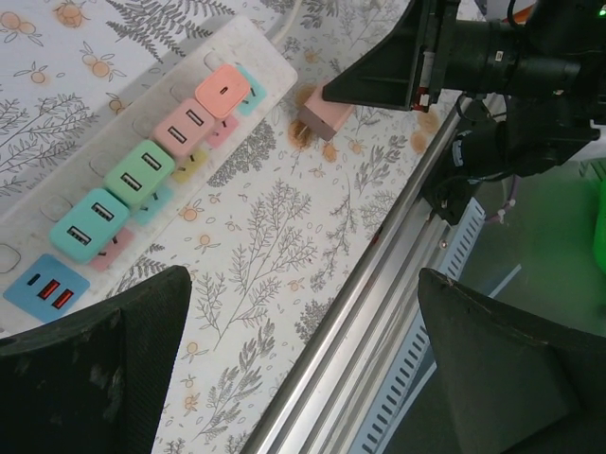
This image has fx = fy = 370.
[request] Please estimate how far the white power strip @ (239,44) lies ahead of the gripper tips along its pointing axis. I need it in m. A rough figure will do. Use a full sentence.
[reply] In the gripper's forward direction, the gap from the tips to the white power strip @ (239,44) measures 0.25 meters.
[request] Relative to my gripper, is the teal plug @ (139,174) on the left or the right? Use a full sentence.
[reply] Compared with the jaws, the teal plug @ (139,174) is off to the left.
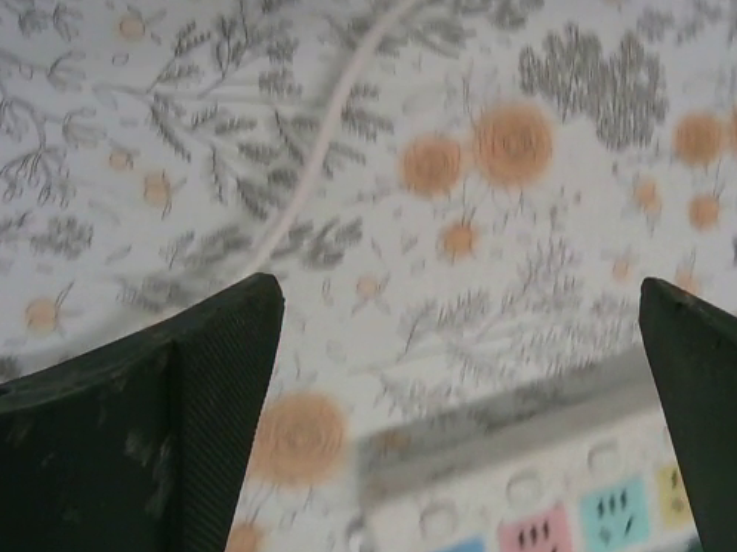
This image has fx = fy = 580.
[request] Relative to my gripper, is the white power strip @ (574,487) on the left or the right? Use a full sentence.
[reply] Compared with the jaws, the white power strip @ (574,487) is off to the right.
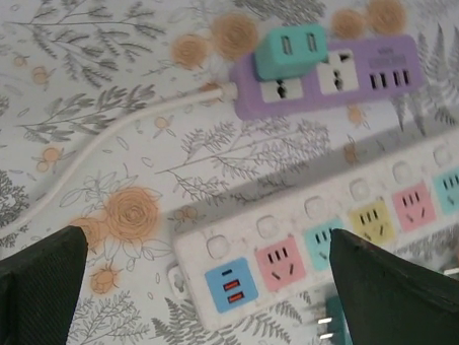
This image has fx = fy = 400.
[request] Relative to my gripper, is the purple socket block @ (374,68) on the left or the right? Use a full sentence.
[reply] Compared with the jaws, the purple socket block is off to the right.
